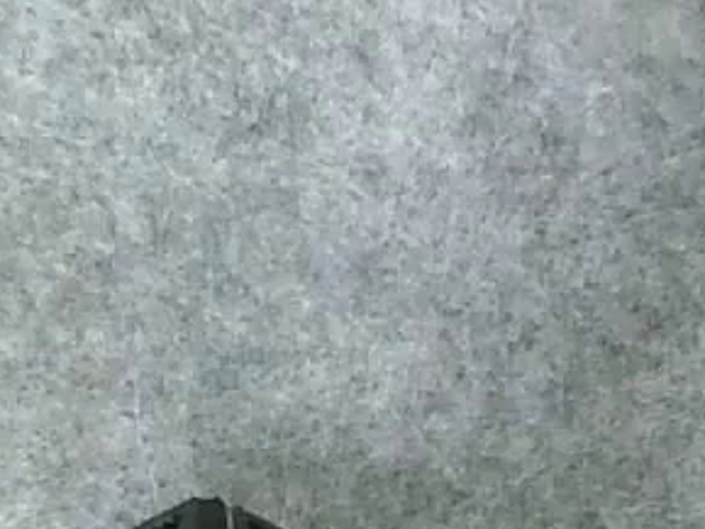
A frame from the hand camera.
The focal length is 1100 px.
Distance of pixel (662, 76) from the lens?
It's 15.1 cm away.
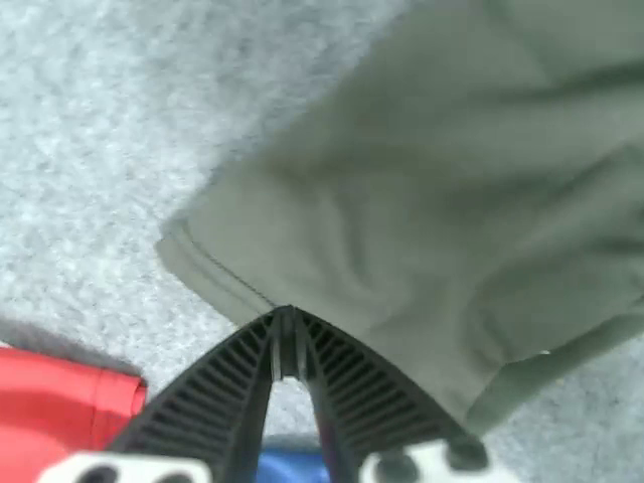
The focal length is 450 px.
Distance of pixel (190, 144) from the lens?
It's 18.4 cm away.
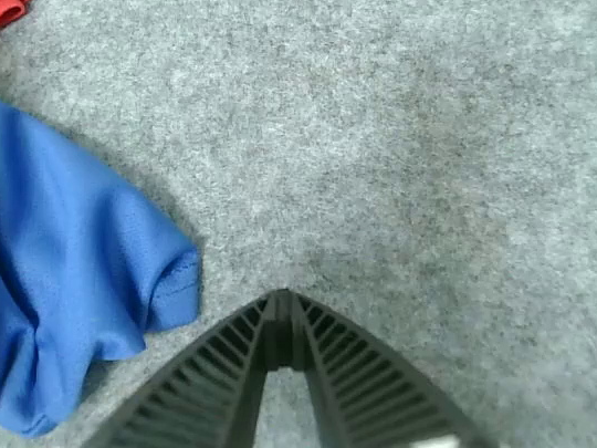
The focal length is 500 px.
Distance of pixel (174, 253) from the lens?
It's 15.2 cm away.
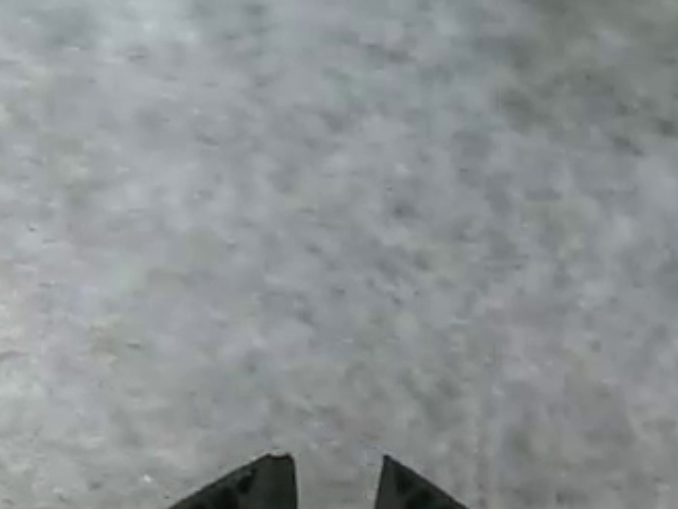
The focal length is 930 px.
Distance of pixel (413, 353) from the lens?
It's 20.7 cm away.
